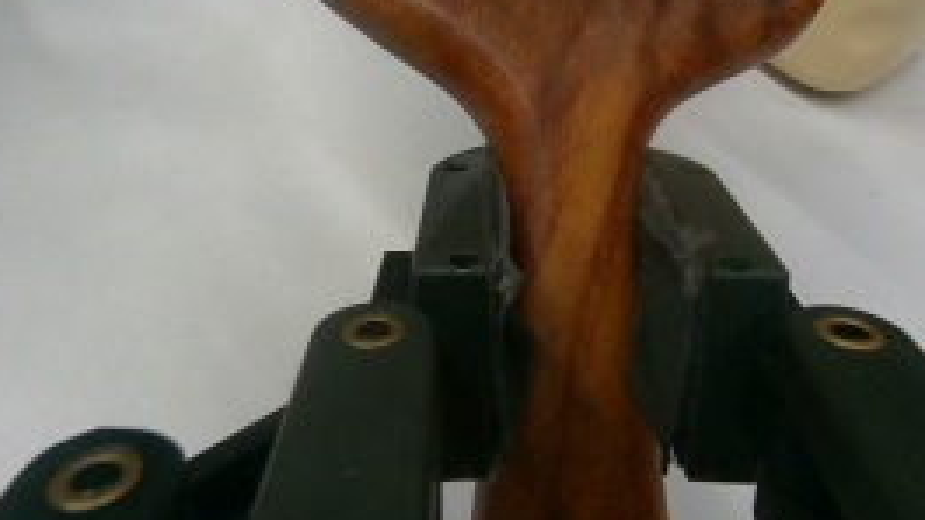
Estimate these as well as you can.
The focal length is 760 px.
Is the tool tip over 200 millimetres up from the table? No.
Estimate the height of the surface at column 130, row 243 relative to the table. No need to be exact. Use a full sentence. Relative to the table, the height of the surface at column 130, row 243 is 0 millimetres.
